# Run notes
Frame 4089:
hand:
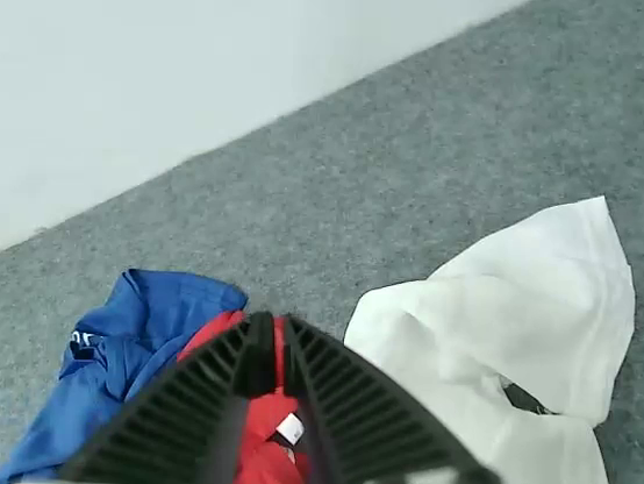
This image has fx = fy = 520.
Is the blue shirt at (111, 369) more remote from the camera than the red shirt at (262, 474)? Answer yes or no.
Yes

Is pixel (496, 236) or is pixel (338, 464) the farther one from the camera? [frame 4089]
Pixel (496, 236)

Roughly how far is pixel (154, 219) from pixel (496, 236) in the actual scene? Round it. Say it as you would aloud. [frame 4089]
Thirty-four centimetres

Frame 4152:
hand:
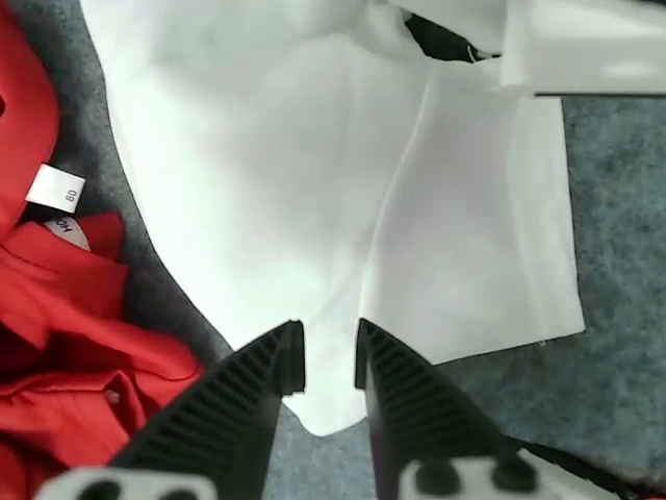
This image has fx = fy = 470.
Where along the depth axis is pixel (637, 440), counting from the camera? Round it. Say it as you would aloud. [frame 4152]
Twenty centimetres

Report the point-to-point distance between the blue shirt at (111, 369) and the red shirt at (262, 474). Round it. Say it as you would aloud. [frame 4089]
Fifteen centimetres

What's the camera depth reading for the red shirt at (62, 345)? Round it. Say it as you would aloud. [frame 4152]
Nineteen centimetres

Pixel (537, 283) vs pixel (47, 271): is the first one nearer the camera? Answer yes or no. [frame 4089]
Yes

